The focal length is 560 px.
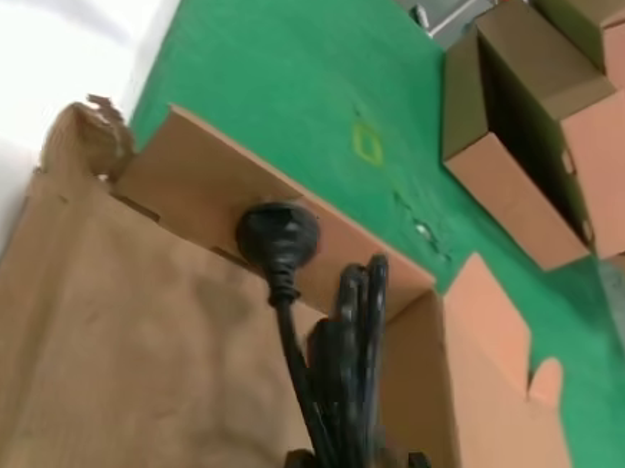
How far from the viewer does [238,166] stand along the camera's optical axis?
0.813 ft

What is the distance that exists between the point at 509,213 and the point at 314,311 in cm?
31.4

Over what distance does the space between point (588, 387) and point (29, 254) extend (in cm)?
51.6

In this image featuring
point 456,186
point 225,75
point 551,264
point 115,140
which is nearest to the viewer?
point 115,140

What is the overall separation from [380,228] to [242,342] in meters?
0.173

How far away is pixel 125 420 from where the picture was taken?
209 mm

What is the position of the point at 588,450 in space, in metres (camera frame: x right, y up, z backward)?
(0.237, -0.186, -0.465)

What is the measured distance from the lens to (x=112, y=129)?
22.7 cm

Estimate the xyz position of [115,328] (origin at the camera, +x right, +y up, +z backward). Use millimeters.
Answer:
(-79, -38, -224)

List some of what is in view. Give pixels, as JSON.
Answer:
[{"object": "bundled cable", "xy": [337, 394]}]

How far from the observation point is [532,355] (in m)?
0.483

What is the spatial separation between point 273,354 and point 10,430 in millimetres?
128

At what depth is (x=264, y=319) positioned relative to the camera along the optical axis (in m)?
0.284

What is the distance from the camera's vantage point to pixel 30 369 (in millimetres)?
190

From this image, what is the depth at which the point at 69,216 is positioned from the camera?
21.8cm

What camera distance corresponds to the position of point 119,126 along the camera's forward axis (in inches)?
9.07

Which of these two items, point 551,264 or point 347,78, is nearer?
point 347,78

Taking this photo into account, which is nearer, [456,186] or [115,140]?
[115,140]
